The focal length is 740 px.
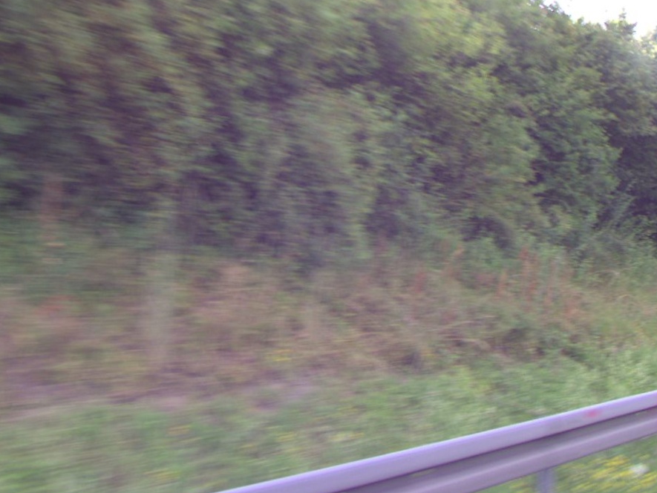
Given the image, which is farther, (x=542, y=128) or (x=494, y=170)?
(x=542, y=128)

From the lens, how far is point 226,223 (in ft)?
28.0

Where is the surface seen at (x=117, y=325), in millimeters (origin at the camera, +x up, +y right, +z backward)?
(-658, -1831, -6284)

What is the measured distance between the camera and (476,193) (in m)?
13.3

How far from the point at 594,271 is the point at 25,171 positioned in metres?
11.3

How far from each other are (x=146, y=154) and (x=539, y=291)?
6522 mm

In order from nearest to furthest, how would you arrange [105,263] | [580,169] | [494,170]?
1. [105,263]
2. [494,170]
3. [580,169]

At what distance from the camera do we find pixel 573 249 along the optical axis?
50.7 ft

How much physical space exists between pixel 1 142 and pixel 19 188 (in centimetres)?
49

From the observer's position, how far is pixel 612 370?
10791 mm

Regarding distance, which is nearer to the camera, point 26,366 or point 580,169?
point 26,366

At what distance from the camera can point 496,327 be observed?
9.80m

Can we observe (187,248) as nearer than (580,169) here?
Yes

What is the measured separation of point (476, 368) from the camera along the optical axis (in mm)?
9053

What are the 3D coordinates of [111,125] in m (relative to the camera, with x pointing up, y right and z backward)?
(1.21, -2.27, -7.66)

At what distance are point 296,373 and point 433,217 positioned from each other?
5.62m

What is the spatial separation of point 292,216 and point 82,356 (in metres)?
4.30

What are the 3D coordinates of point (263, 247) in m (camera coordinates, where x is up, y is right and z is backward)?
(-0.02, -0.81, -9.18)

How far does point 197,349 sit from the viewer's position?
6.72 m

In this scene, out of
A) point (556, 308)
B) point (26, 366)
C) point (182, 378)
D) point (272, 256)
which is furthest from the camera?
point (556, 308)

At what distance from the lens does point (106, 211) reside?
807cm

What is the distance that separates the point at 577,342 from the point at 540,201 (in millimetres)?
5297

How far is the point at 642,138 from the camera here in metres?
18.4
